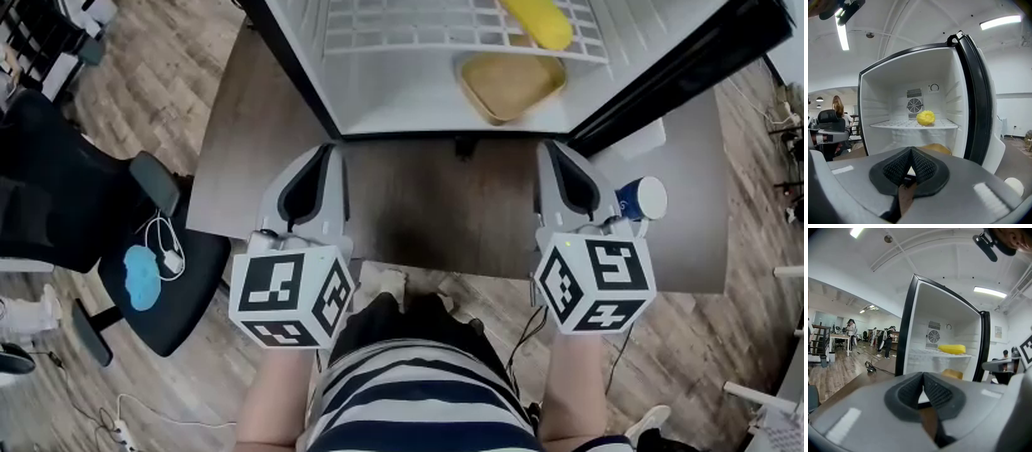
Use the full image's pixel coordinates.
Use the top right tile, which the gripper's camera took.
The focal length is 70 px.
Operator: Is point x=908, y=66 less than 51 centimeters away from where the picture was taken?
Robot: yes
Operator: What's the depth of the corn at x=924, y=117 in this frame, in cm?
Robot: 20.2 centimeters
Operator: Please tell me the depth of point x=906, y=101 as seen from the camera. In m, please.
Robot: 0.399 meters
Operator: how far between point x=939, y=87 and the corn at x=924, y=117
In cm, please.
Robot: 24.1 centimeters
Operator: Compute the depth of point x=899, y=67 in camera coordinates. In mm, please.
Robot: 222 millimeters
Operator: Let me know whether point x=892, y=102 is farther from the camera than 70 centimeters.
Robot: no
